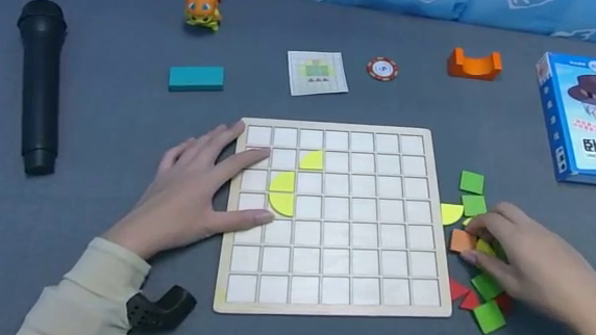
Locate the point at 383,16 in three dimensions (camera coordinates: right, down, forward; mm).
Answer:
(120, -236, 665)

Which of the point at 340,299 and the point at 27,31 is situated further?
the point at 27,31

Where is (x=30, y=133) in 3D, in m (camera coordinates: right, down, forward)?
(-0.273, -0.041, 0.536)

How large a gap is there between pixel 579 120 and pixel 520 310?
250 mm

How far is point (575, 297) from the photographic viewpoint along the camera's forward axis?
1.327 feet

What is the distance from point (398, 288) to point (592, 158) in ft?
0.896

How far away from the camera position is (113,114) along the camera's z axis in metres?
0.581

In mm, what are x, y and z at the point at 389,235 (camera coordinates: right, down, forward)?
(95, 77, 522)

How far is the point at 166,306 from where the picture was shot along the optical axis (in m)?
0.466

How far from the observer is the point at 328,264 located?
1.680ft

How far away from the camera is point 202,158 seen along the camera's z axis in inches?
20.41

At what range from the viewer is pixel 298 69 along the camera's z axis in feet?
1.998

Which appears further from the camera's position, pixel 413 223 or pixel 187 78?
pixel 187 78

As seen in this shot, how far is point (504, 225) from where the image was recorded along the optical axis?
464 millimetres

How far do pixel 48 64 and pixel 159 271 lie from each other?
299 mm

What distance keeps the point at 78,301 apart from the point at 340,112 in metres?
0.329

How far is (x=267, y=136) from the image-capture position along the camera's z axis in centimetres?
56.7

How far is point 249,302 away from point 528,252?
0.256 metres

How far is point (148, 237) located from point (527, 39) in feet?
1.845

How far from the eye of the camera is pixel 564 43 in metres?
0.664
